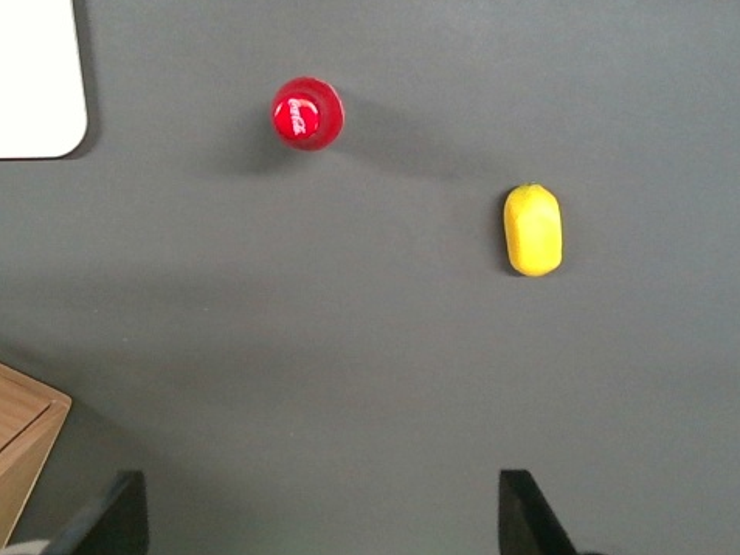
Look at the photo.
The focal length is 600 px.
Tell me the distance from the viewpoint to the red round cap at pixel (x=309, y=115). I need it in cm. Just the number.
34.4
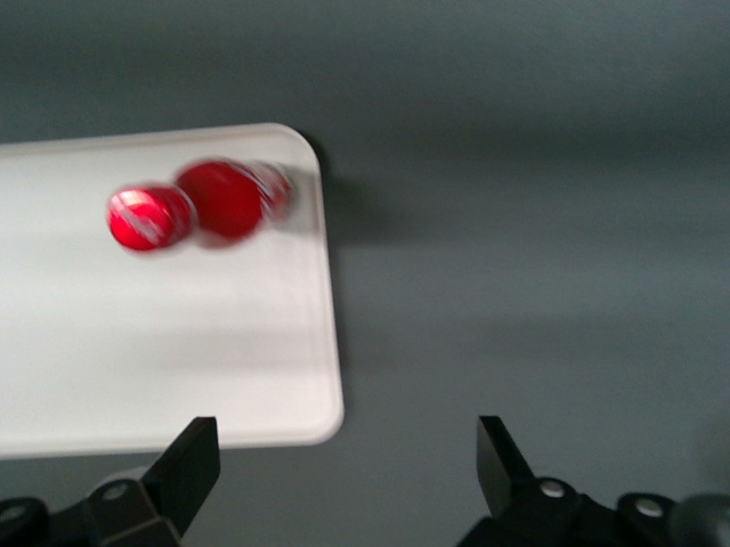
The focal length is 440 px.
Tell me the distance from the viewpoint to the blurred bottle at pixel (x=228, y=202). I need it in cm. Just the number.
20.8
